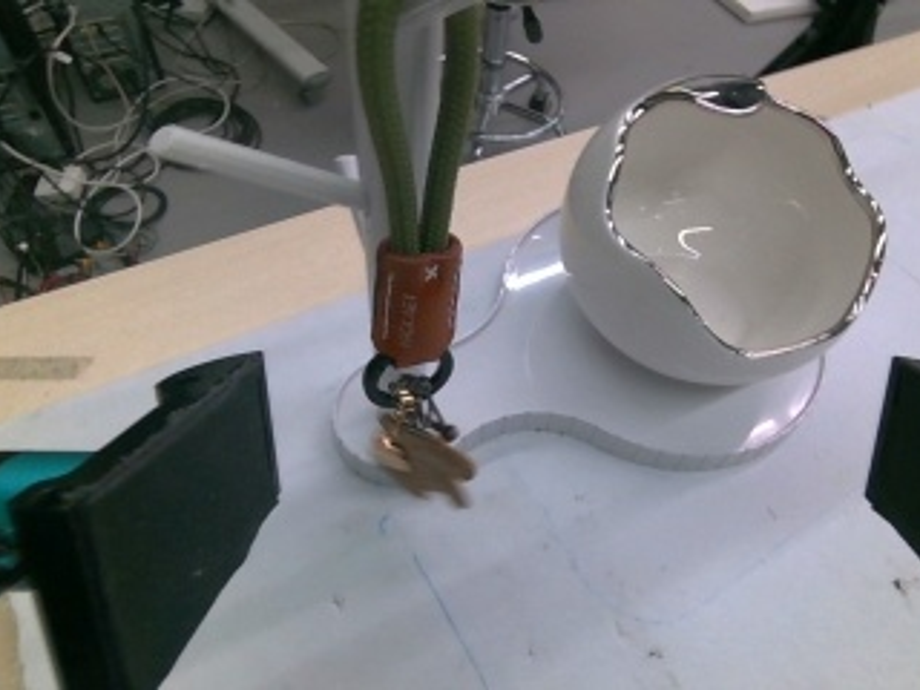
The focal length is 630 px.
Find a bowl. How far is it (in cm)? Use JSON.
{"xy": [723, 231], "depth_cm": 31.4}
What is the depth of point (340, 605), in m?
0.234
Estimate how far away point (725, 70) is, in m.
1.769
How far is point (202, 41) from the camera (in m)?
1.506
